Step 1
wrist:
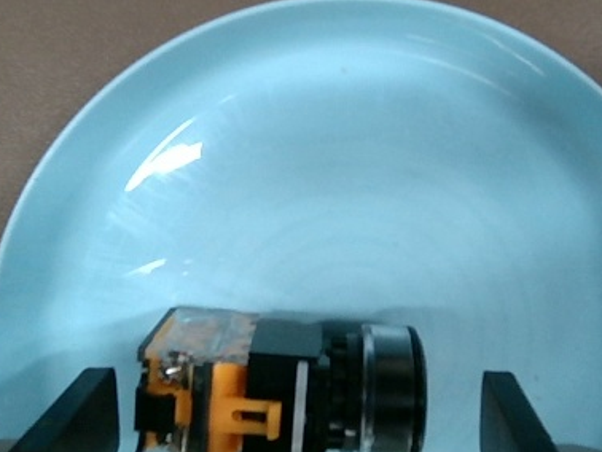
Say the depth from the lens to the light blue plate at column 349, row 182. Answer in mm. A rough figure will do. approx. 164 millimetres
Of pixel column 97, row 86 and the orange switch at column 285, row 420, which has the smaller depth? the orange switch at column 285, row 420
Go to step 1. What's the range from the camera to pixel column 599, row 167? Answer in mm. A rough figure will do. approx. 156 millimetres
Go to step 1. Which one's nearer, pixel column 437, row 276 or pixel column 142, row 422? pixel column 142, row 422
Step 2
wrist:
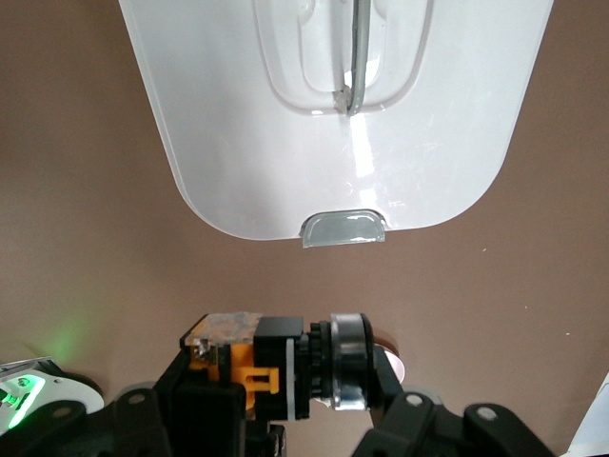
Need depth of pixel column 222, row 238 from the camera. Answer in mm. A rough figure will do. approx. 468 millimetres
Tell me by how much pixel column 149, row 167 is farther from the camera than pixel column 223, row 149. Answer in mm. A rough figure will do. approx. 164 millimetres
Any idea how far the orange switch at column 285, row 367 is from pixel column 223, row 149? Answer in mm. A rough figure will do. approx. 163 millimetres
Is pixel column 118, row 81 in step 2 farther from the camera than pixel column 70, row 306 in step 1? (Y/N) Y
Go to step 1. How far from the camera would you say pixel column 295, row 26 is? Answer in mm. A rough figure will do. approx. 152 millimetres
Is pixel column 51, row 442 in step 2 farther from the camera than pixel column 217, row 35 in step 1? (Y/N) N
